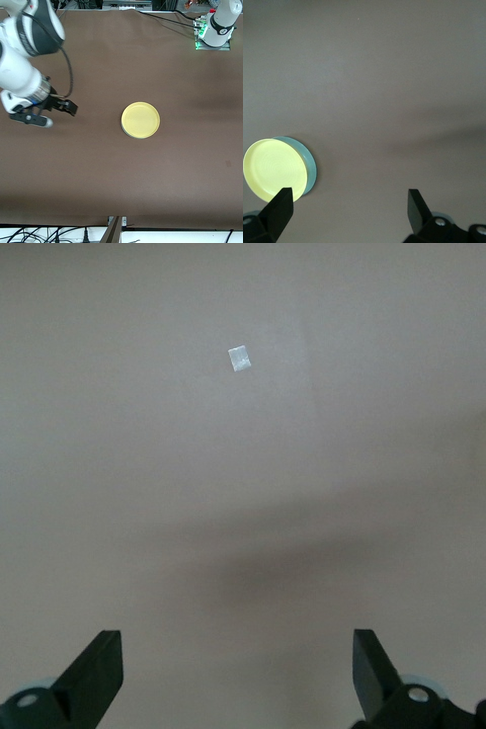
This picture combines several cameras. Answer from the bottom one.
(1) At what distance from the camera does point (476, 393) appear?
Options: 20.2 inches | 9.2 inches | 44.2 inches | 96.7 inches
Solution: 20.2 inches
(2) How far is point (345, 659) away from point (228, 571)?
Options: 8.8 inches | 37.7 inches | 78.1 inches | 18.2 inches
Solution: 8.8 inches
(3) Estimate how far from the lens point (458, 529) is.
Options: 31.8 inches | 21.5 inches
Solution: 21.5 inches
